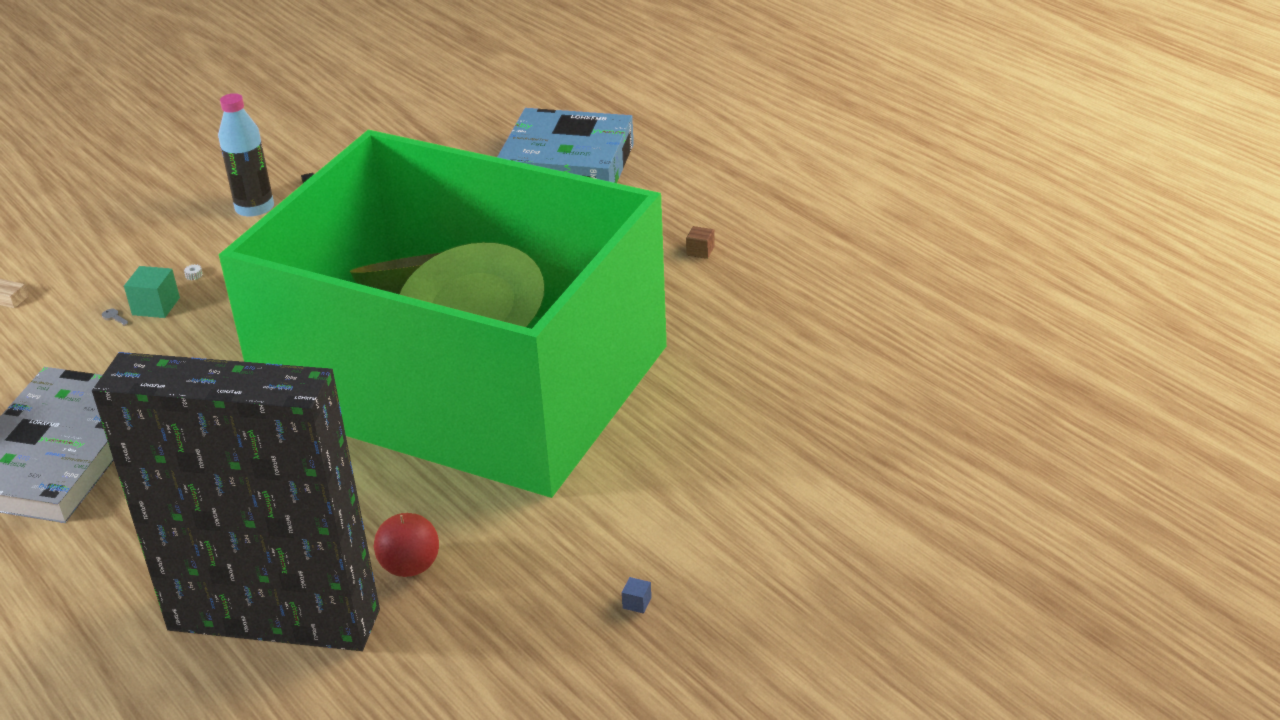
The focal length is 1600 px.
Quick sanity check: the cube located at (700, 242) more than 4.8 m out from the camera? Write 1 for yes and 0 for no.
0
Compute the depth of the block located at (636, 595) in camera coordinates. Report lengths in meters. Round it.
Maybe 1.6 m.
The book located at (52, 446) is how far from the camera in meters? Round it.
Estimated at 1.8 m.
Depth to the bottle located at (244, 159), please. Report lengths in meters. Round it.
It's about 2.2 m away.
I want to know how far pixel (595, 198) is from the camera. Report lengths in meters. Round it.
Looks like 1.9 m.
